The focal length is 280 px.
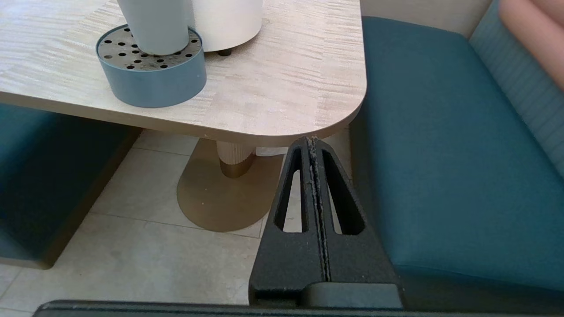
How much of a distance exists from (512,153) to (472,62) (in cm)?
48.9

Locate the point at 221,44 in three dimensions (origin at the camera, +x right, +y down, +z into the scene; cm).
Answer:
(-8.8, -16.3, 40.4)

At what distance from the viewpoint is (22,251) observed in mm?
780

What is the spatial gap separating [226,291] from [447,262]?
63.8 centimetres

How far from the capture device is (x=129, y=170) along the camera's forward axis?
3.806ft

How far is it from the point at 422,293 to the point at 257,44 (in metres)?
0.629

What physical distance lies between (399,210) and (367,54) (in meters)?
0.687

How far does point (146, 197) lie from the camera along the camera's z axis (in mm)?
1085

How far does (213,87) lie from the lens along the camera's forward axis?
37.3 centimetres

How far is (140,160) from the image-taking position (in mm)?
1194

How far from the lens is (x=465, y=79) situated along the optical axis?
101.9 cm

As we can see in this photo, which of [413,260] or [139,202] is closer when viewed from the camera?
[413,260]

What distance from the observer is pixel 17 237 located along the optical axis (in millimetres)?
731

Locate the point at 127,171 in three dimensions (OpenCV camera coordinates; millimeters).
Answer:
(-634, 50, 1153)

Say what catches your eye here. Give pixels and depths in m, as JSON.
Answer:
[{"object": "tray", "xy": [152, 72], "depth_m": 0.302}, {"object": "table pedestal", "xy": [235, 159], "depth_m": 1.109}]

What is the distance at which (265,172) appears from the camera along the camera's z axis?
1196 mm

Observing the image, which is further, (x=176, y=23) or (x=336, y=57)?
(x=336, y=57)

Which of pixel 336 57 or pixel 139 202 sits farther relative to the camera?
pixel 139 202
